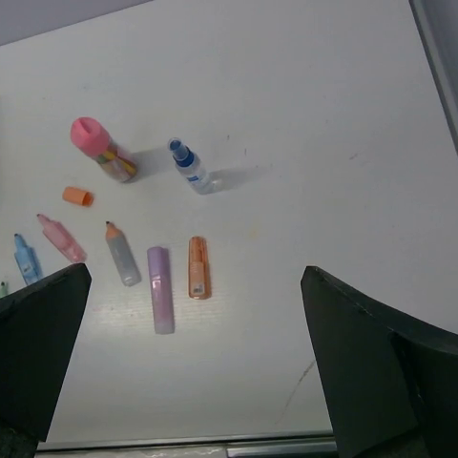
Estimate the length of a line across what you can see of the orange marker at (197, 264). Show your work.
Real span ≈ 8.5 cm
Opposite edges: (196, 236), (200, 298)
Span in the image = √((200 − 196)² + (298 − 236)²) = 62 px
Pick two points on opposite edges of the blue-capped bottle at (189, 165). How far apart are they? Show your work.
Real span ≈ 3.0 cm
Opposite edges: (179, 172), (199, 160)
Span in the image = √((199 − 179)² + (172 − 160)²) = 23 px
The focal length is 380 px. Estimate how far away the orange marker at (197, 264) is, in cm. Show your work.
Depth = focal length × real span ÷ span in the image = 380 × 8.5 ÷ 62 = 52.1 cm
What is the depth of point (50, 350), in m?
0.12
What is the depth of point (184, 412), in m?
0.47
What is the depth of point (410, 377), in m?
0.07
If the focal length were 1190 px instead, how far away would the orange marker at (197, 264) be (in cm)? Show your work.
Depth = focal length × real span ÷ span in the image = 1190 × 8.5 ÷ 62 = 163.1 cm
